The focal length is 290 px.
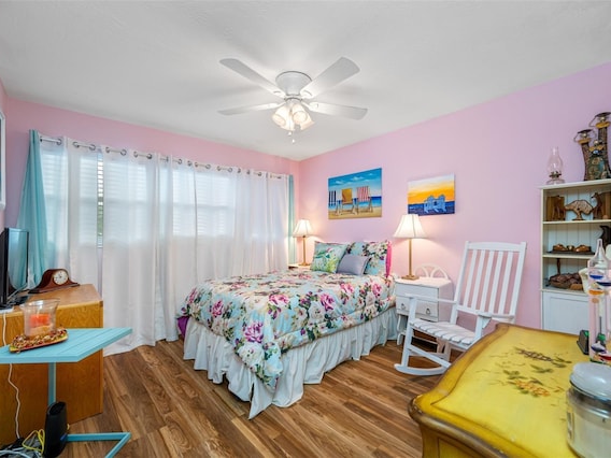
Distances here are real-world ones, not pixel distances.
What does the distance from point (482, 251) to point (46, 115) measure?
4.14m

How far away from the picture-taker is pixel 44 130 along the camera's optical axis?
9.16 feet

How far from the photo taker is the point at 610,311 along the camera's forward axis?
0.85m

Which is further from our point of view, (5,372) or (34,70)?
(34,70)

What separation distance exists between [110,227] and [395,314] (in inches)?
124

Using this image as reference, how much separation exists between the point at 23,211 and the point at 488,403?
3529mm

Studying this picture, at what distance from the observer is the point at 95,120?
9.97 ft

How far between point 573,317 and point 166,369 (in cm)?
320

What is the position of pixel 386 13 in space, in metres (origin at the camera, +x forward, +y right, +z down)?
(1.57, 0.45, -1.19)

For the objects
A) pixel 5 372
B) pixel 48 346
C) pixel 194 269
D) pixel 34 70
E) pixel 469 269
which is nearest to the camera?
pixel 48 346

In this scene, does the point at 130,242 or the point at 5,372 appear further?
the point at 130,242

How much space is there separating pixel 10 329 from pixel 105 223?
4.86 ft

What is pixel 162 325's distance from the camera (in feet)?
10.8

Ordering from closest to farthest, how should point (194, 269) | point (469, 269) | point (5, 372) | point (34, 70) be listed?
point (5, 372) < point (34, 70) < point (469, 269) < point (194, 269)

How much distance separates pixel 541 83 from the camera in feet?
7.44

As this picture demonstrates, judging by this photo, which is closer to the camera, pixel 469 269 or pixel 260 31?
pixel 260 31

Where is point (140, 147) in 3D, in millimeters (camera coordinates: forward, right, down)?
(3291, -1819, -898)

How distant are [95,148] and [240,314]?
2.32 metres

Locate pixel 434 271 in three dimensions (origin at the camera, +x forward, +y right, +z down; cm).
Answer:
(305, 139, 46)

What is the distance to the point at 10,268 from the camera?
6.54 ft

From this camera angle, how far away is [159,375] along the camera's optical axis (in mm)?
2477

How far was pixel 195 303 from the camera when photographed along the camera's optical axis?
269 cm

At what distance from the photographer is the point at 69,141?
2853mm
